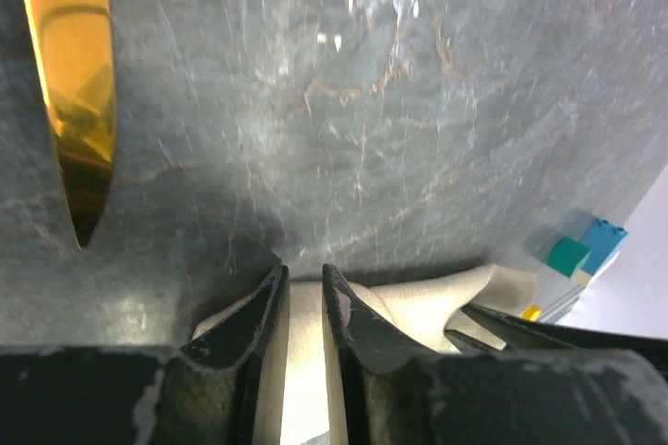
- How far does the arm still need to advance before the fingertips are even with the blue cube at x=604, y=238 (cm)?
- Around 18.3 centimetres forward.
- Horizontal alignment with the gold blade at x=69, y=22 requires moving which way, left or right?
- Left!
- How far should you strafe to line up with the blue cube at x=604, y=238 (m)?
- Approximately 0.330 metres to the right.
